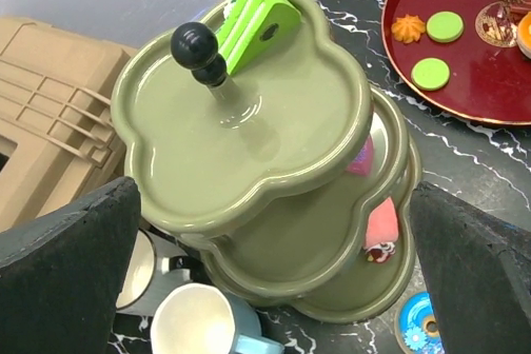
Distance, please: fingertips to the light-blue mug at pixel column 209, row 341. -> approx. 31.0 centimeters
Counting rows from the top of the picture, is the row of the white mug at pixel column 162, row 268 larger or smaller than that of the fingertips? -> larger
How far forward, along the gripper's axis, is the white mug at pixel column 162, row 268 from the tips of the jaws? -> approx. 11.2 centimeters
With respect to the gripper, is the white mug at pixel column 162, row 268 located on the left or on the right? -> left
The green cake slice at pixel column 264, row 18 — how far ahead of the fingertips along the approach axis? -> approx. 18.1 centimeters
